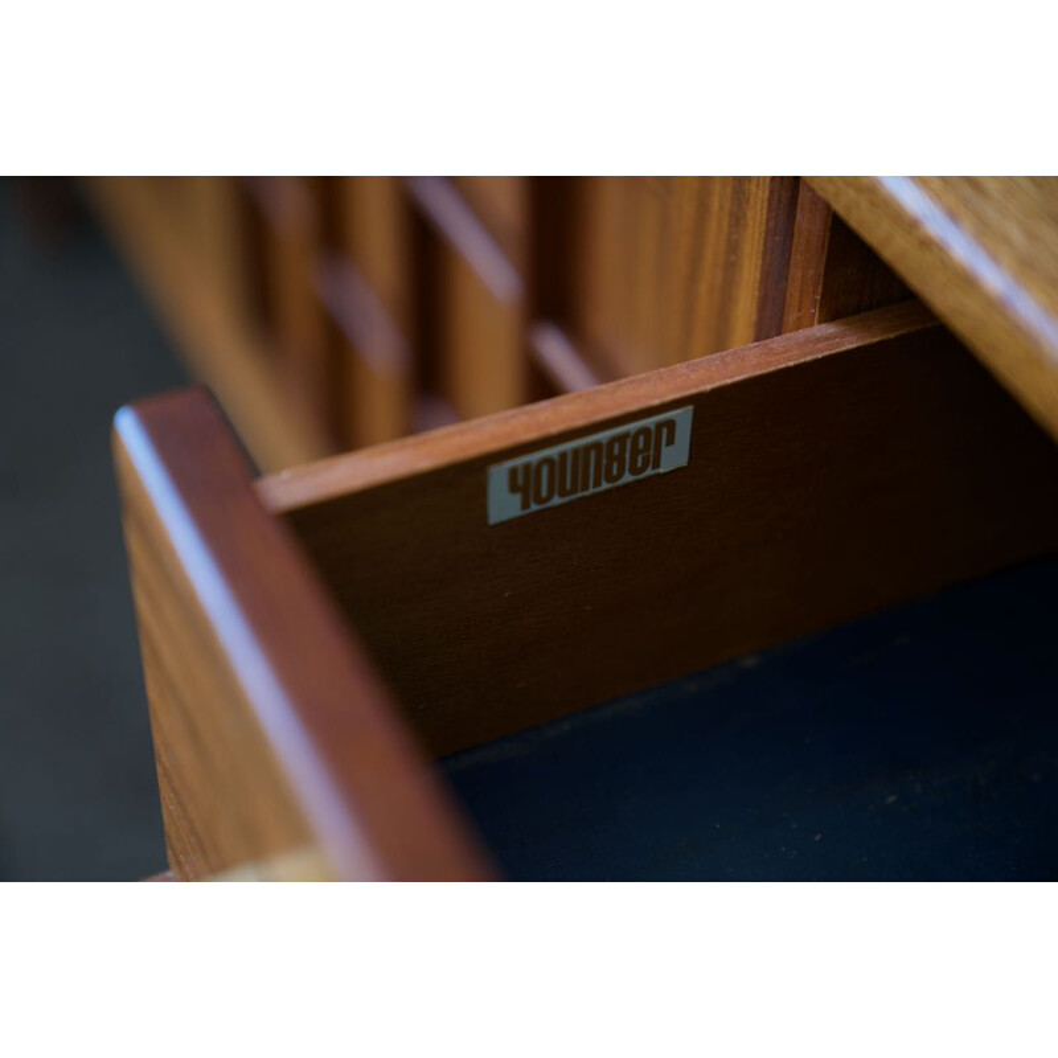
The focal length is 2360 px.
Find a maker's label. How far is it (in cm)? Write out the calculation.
Pixel: (589, 466)
Edges: (488, 500), (689, 431)
Size in the image = √((689 − 488)² + (500 − 431)²) = 213 px
Actual size ≈ 4.8 cm
Depth = focal length × actual size ÷ size in the image = 2360 × 4.8 ÷ 213 = 53.2 cm
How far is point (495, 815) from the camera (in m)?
0.584
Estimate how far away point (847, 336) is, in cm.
55.7
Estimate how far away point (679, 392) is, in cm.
53.2
